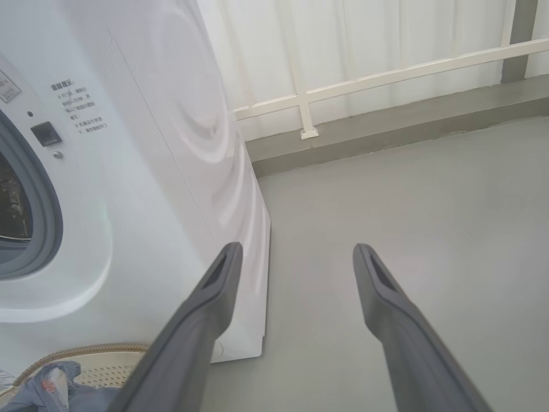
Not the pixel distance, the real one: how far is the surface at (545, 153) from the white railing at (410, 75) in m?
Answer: The distance from the surface at (545, 153) to the white railing at (410, 75) is 0.541 m.
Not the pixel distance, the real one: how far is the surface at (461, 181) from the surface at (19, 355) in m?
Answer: The distance from the surface at (461, 181) to the surface at (19, 355) is 1.133 m.
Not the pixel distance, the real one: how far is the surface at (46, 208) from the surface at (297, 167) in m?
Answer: The distance from the surface at (46, 208) to the surface at (297, 167) is 0.914 m.
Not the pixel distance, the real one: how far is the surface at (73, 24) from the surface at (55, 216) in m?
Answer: The distance from the surface at (73, 24) to the surface at (55, 216) is 0.228 m.
